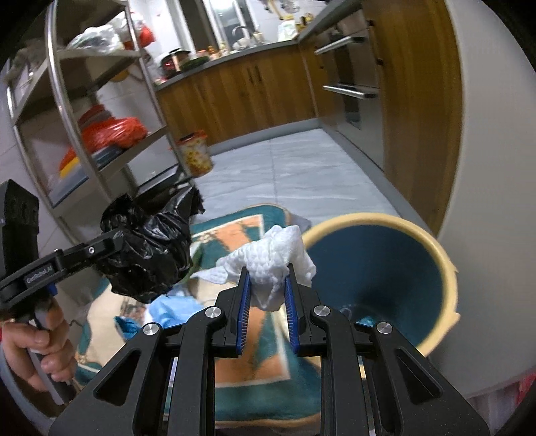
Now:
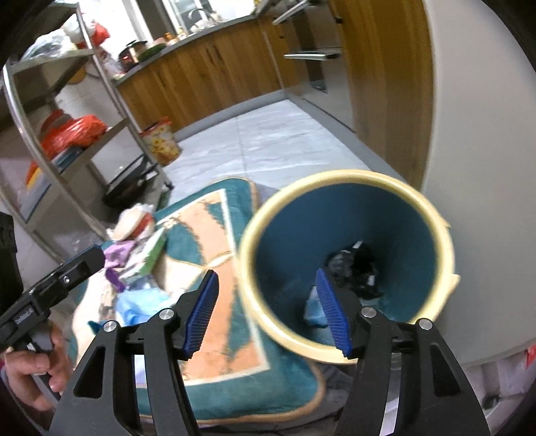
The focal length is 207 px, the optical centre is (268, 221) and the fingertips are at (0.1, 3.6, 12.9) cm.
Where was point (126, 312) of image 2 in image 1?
[161, 315]
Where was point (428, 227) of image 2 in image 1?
[439, 271]
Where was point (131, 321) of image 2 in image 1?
[166, 324]
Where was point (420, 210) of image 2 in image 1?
[434, 255]
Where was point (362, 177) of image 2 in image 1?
[389, 221]
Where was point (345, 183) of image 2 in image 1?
[374, 225]
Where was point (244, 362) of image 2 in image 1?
[267, 371]
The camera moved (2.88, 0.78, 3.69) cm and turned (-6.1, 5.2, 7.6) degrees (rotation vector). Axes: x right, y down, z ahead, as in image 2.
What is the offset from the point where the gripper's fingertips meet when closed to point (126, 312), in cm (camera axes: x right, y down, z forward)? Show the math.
Same point in image 1: (161, 315)
Lens distortion: too large to triangulate
Estimated depth ≈ 19.5 cm
Right of the camera ≈ -17.8 cm
Down from the camera ≈ 11.3 cm
From the fingertips = (right, down, depth) - fingertips = (-17.8, 11.3, 19.5) - (0.1, 3.6, 12.9) = (-17.9, 7.7, 6.6) cm
Between the fingers? no
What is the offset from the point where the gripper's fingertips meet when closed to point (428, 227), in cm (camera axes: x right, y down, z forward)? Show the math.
Same point in image 1: (439, 271)
Lens distortion: too large to triangulate
Estimated depth ≈ 20.0 cm
Right of the camera ≈ 19.8 cm
Down from the camera ≈ 0.8 cm
From the fingertips = (right, down, depth) - fingertips = (19.8, 0.8, 20.0) - (0.1, 3.6, 12.9) = (19.7, -2.8, 7.1) cm
Between the fingers? no
